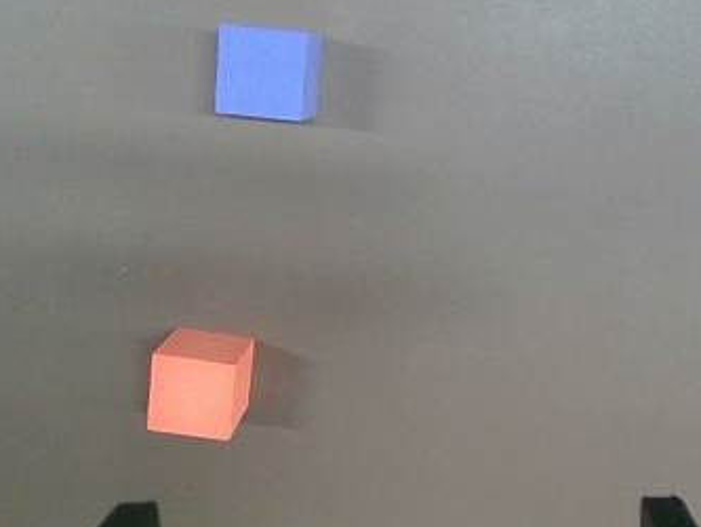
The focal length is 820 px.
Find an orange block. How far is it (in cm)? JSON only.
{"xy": [201, 369], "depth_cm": 59.9}
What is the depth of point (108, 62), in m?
0.61
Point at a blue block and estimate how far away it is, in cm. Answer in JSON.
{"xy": [266, 66], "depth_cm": 55.4}
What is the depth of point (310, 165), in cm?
62.5
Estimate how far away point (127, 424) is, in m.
0.67
